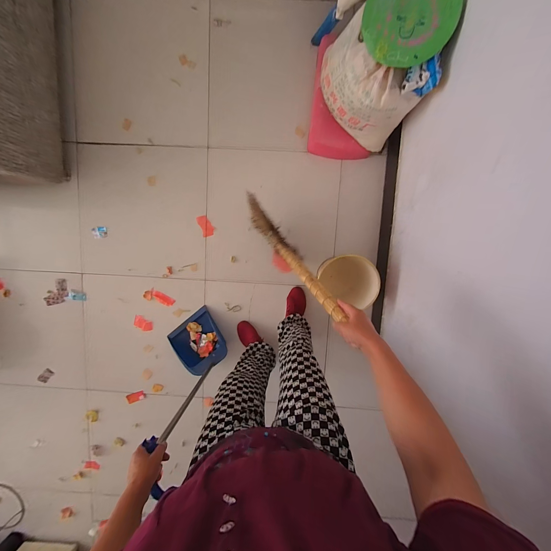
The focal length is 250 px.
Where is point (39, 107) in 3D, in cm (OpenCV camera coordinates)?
(-98.8, -70.2, 103.1)

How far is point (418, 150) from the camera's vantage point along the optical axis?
0.867m

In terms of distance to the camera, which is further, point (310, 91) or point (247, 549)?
point (310, 91)

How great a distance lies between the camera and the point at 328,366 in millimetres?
1239

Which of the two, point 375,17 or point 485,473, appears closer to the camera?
point 485,473

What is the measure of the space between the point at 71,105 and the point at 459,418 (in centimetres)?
187.2

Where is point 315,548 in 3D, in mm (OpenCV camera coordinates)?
(31, 214, 194)

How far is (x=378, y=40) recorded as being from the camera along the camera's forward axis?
70.3cm

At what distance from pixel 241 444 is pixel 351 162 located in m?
1.142

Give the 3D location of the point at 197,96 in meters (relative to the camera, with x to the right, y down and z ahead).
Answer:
(-0.353, -0.814, 1.120)

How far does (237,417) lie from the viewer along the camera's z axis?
23.67 inches

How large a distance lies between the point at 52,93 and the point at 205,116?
2.178 feet

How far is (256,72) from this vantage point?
110.5 cm

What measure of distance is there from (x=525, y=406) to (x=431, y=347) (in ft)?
0.904

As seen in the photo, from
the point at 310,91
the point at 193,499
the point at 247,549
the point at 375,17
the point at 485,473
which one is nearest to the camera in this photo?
the point at 247,549

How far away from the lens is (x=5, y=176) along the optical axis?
101.5 centimetres

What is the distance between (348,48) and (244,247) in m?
0.796

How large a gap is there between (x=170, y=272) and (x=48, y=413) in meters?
1.080

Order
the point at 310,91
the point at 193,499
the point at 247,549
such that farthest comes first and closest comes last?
the point at 310,91
the point at 193,499
the point at 247,549

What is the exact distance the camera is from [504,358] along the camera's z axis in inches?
20.04

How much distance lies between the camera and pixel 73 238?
4.014 feet

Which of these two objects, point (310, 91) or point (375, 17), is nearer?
point (375, 17)

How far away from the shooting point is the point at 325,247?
1191 mm
